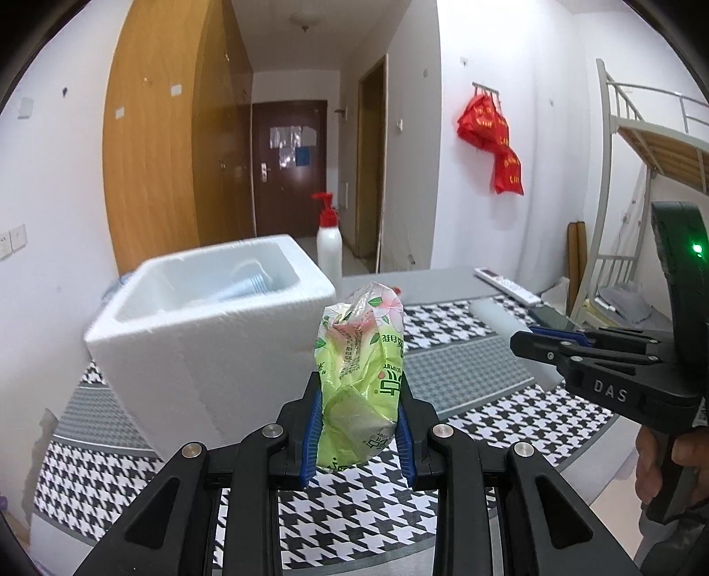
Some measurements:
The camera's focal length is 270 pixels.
**Question:** If the green plastic tissue pack were put where the paper towel roll is and the paper towel roll where the green plastic tissue pack is, would the paper towel roll be moving away from the camera?
a. no
b. yes
**Answer:** a

**Question:** With only leftward moves allowed in the camera's view, which of the green plastic tissue pack or the big white styrofoam block seen at column 205, row 372 should be moved to close the gap between them?
a. the big white styrofoam block
b. the green plastic tissue pack
**Answer:** b

**Question:** Is the x-value of the paper towel roll larger than that of the green plastic tissue pack in the image?
a. yes
b. no
**Answer:** a

**Question:** From the camera, which is not to the right of the other, the paper towel roll or the big white styrofoam block seen at column 205, row 372?
a. the paper towel roll
b. the big white styrofoam block
**Answer:** b

